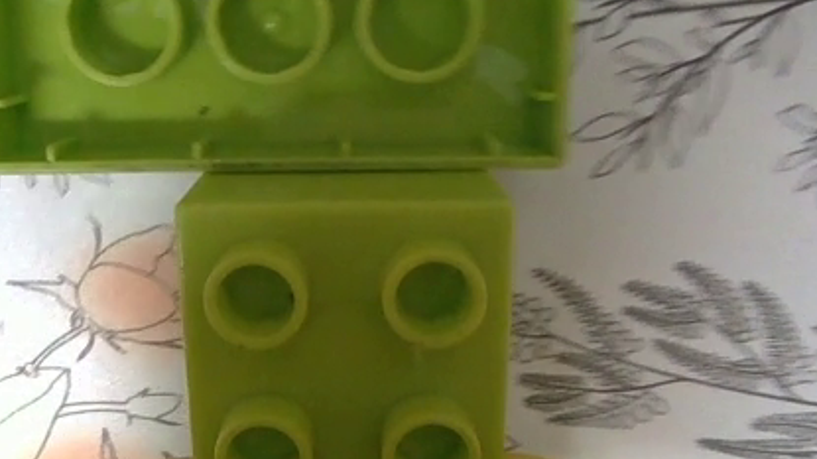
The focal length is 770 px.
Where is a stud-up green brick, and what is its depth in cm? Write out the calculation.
Position in the image: (345, 296)
Edges: (191, 426), (502, 426)
Size in pixels = 502 - 191 = 311 px
Physical size ≈ 3.3 cm
Depth = focal length × physical size / size in pixels = 770 × 3.3 / 311 = 8.2 cm
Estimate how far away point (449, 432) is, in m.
0.08
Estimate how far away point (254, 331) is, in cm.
7.8
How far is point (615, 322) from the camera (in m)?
0.10
